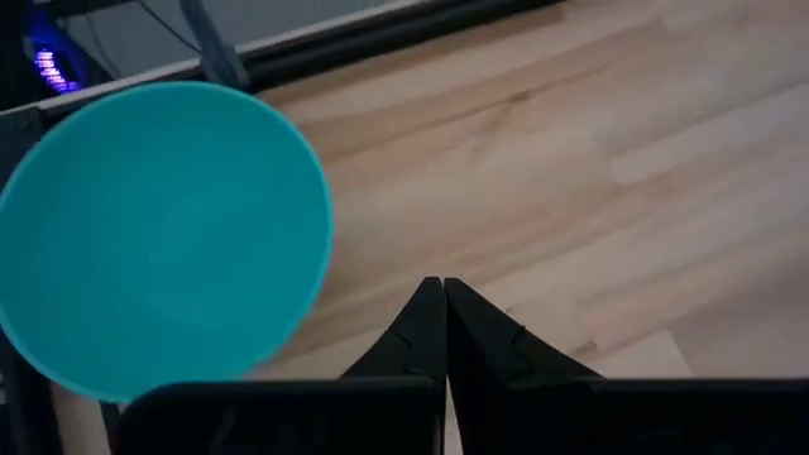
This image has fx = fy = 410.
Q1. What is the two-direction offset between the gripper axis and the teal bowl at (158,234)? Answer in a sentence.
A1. It's 0.156 m left and 0.027 m down.

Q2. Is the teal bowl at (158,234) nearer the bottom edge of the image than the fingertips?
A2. No.

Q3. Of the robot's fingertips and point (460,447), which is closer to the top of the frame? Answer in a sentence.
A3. The robot's fingertips are closer to the top edge than point (460,447).

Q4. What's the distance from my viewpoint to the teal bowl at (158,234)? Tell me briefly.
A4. Roughly 0.237 m.

